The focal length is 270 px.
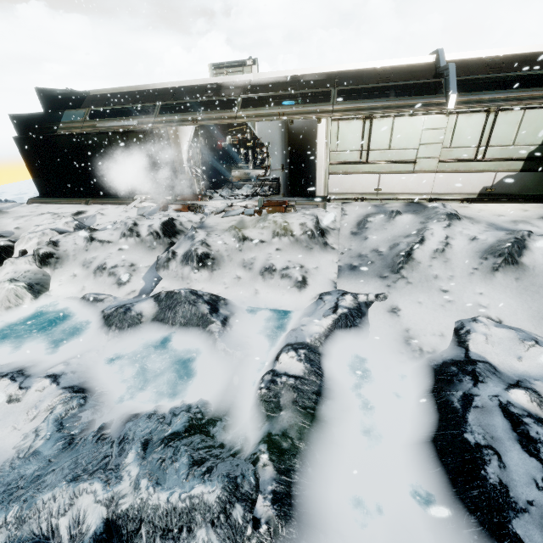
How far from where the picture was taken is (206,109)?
1634cm

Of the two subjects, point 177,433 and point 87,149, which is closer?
point 177,433

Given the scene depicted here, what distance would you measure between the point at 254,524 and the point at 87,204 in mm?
13870

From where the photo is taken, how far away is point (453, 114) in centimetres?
848

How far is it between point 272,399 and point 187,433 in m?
1.30

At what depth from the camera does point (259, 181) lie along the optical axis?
15.8 metres

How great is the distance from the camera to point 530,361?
465 cm

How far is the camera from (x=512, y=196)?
9.18m

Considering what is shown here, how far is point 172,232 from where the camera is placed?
9.00 meters

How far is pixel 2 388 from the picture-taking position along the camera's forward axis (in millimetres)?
4762

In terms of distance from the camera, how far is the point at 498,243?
6598mm

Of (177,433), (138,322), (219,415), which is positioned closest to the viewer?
(177,433)

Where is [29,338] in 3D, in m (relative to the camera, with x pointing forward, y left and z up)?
(6.42, 5.73, -1.59)

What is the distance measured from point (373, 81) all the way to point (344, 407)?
37.6 feet

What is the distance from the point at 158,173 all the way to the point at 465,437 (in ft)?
41.9

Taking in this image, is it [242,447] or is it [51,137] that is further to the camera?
[51,137]

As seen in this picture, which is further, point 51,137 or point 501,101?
point 51,137

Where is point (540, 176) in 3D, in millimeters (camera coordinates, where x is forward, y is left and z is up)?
(8734, -8639, 3071)

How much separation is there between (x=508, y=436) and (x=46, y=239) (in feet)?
39.7

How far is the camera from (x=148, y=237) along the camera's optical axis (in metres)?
8.66

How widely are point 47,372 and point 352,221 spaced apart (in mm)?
8906

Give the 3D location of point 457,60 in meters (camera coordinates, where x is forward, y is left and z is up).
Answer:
(9.92, -6.81, 7.70)

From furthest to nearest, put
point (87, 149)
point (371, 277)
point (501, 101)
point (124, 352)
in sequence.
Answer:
point (87, 149) > point (501, 101) > point (371, 277) > point (124, 352)
